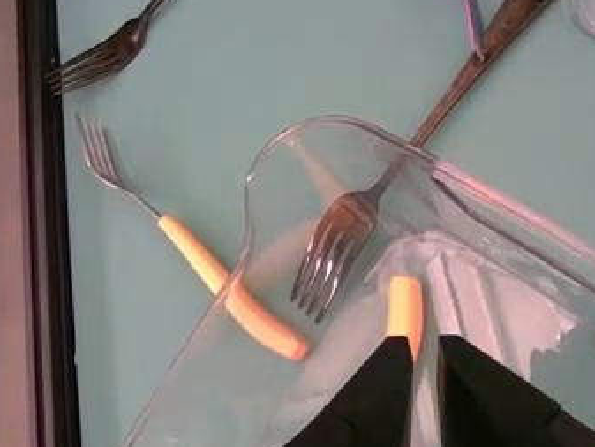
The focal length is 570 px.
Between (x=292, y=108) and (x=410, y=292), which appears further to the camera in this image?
(x=292, y=108)

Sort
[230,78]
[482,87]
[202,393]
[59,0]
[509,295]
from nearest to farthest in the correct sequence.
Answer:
[509,295]
[482,87]
[202,393]
[230,78]
[59,0]

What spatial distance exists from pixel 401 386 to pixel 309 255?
7.96 inches

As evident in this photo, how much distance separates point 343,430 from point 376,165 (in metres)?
0.226

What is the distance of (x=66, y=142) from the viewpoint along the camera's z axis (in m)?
0.385

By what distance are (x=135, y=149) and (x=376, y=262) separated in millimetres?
173

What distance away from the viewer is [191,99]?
346 mm

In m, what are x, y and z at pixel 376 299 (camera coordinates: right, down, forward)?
(0.038, 0.036, 0.268)

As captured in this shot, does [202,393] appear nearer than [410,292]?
No

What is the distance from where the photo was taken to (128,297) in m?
0.338

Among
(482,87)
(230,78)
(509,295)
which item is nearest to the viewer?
(509,295)

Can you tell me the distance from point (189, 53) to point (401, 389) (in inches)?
12.28

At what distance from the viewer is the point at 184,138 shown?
34.3cm

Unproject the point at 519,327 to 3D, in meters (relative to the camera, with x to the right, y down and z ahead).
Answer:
(0.096, 0.045, 0.235)

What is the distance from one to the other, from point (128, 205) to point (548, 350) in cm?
24.7

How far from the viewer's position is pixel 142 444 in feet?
1.031

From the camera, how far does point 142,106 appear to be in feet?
1.194

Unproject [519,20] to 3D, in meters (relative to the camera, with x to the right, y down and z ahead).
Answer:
(0.103, -0.094, 0.258)

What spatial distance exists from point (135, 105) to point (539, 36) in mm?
236

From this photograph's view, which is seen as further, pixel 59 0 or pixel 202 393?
pixel 59 0

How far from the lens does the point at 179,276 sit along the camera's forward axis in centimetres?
32.4

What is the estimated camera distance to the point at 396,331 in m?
0.244

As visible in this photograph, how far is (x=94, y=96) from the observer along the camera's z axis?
384mm
